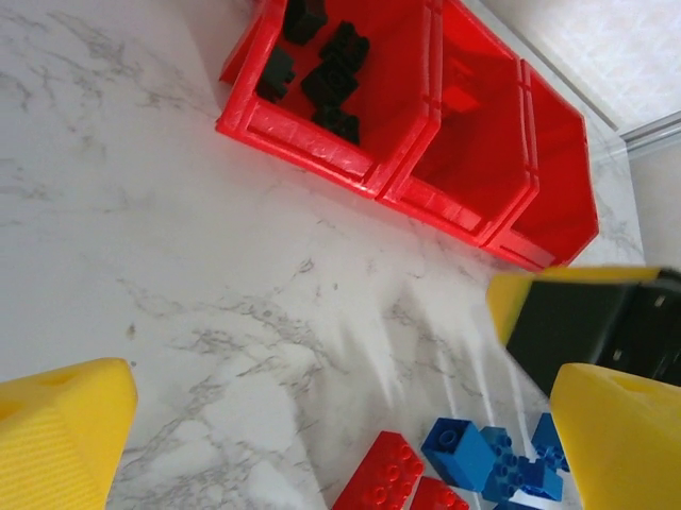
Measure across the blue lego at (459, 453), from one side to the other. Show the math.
True size ≈ 4.3 cm
Edge pixels: (436, 471), (482, 437)
Size in the image = √((482 − 436)² + (471 − 437)²) = 57 px
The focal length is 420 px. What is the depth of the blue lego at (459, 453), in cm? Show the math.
Distance from the camera = focal length × true size ÷ size in the image = 420 × 4.3 ÷ 57 = 31.7 cm
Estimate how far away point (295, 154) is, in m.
0.262
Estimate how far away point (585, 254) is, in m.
0.557
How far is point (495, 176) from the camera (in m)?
0.360
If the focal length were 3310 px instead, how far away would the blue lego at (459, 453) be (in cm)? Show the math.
Distance from the camera = focal length × true size ÷ size in the image = 3310 × 4.3 ÷ 57 = 249.7 cm
